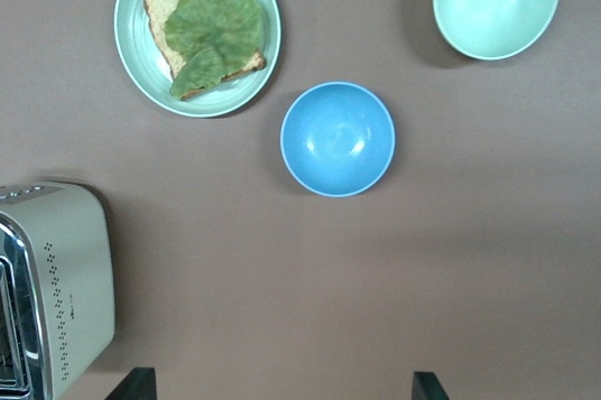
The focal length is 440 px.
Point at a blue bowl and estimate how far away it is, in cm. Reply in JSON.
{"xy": [336, 130], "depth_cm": 55.5}
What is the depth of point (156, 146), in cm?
57.5
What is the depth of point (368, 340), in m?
0.639
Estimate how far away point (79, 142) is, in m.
0.576
